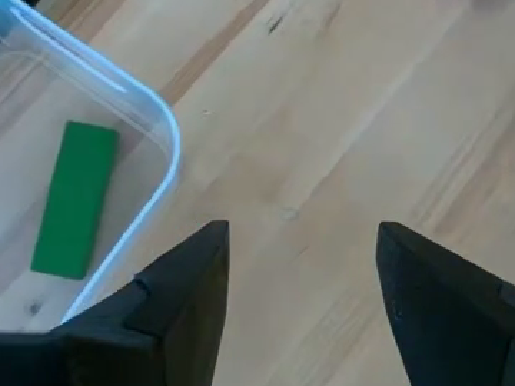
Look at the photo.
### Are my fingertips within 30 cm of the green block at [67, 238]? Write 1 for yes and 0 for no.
1

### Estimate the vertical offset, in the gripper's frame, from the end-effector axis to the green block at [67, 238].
down 5.8 cm

